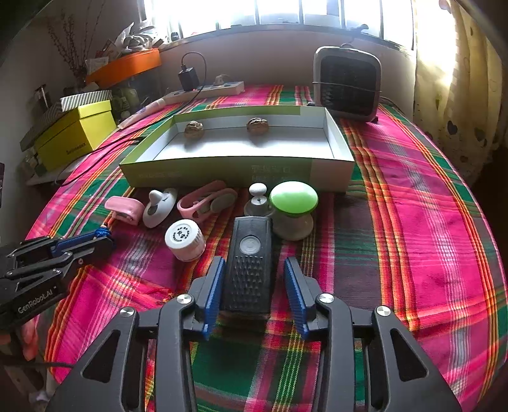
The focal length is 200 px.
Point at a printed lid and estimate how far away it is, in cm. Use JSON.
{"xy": [184, 238], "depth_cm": 12.9}
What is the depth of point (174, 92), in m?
0.500
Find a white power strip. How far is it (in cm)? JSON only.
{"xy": [206, 90], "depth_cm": 44.4}
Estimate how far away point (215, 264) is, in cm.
10.6
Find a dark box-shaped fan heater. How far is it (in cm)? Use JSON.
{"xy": [347, 87], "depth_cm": 24.1}
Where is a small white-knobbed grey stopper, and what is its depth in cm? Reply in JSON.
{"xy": [258, 202], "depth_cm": 14.5}
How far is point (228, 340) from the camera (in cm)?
9.7
